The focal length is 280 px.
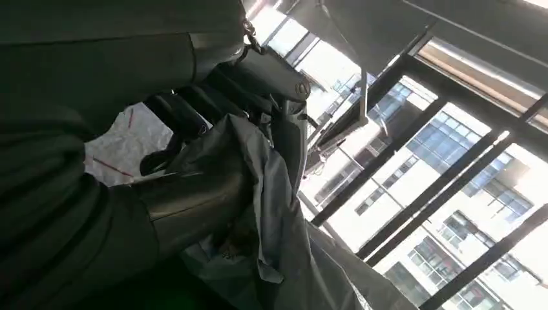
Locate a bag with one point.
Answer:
[271, 194]

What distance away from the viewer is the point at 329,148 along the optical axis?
211.1 centimetres
